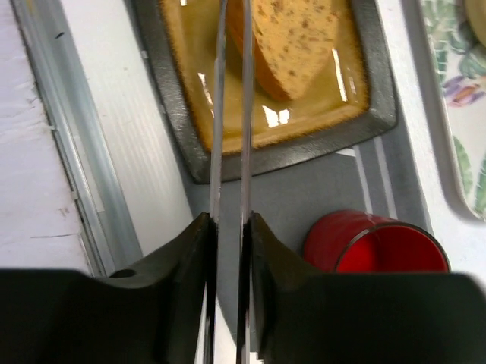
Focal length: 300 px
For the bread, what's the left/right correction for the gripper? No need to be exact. 0.04m to the right.
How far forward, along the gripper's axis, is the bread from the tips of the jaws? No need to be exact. 0.16m.
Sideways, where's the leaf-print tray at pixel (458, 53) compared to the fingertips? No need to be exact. 0.21m to the right.
